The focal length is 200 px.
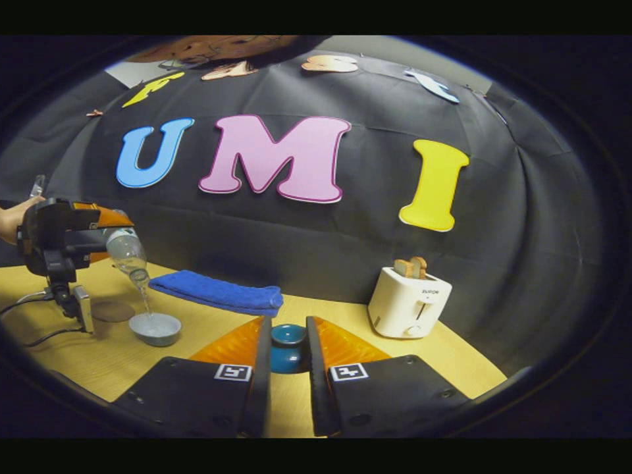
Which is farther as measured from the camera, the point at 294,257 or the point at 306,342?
the point at 294,257

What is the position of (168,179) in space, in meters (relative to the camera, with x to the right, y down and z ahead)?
(-0.432, -0.214, 0.449)

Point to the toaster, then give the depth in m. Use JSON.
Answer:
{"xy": [409, 299], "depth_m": 0.319}

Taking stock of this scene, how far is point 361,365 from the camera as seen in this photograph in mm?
66

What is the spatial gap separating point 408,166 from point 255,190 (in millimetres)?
409

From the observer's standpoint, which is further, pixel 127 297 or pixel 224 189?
pixel 224 189

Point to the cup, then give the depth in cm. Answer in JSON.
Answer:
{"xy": [155, 328], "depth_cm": 19.9}

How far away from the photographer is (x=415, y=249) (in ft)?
1.624

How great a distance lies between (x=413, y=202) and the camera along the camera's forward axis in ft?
1.554

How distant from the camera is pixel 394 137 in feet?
1.449

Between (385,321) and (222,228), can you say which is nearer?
(385,321)

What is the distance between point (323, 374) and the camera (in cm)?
6.6

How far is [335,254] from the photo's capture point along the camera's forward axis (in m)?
0.500

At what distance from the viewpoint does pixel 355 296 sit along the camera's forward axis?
1.724 feet

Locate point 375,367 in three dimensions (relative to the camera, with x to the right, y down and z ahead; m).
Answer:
(0.029, 0.061, 0.063)

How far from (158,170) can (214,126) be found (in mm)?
240

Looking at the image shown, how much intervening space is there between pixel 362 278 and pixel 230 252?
0.362m

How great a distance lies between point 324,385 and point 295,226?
1.448ft

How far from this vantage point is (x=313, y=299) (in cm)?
52.3

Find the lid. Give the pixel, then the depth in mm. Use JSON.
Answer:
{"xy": [288, 340], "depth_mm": 110}
